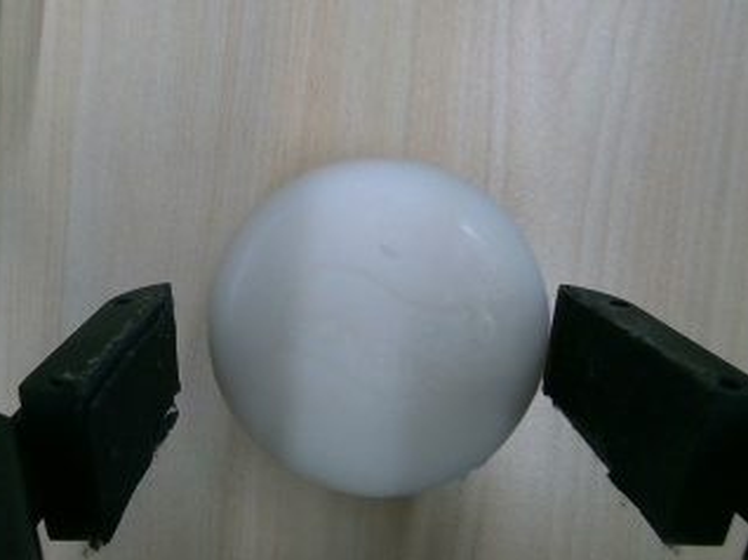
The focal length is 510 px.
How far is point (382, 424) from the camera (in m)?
0.09
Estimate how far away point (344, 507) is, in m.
0.13
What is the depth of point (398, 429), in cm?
9.2
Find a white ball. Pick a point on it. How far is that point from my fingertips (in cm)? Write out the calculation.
Where the fingertips would meet: pixel (361, 316), depth ≈ 11.4 cm
White ball: pixel (382, 316), depth ≈ 9.1 cm
Forward = object depth - fingertip depth = 9.1 - 11.4 = -2.3 cm
Right of the fingertips ≈ 0.2 cm
Down from the fingertips ≈ -0.1 cm
Straight-line distance = √(forward² + right² + down²) = √((-2.3)² + 0.2² + (-0.1)²) = 2.3 cm
